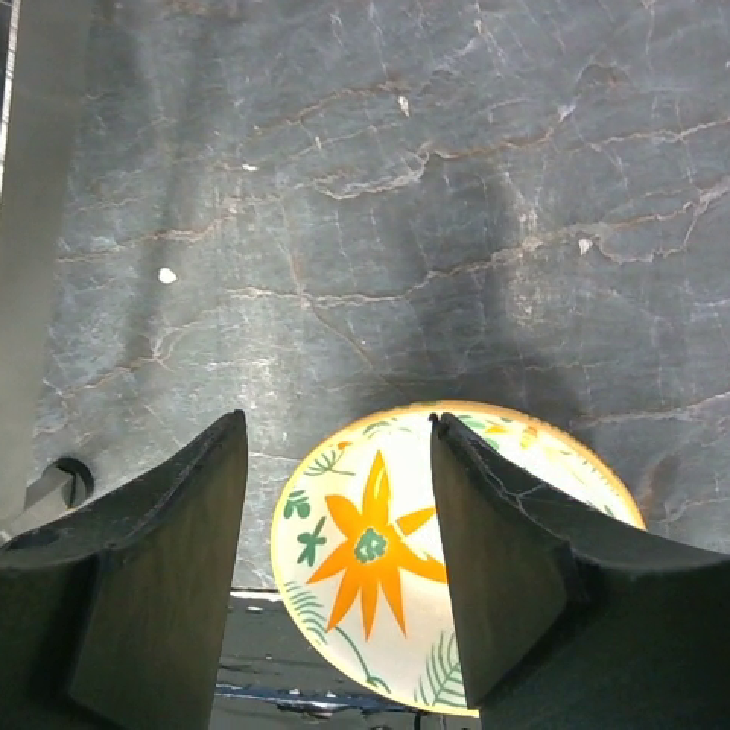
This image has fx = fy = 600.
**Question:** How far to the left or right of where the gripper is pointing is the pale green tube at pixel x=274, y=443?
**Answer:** Pale green tube not found.

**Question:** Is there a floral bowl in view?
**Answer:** Yes.

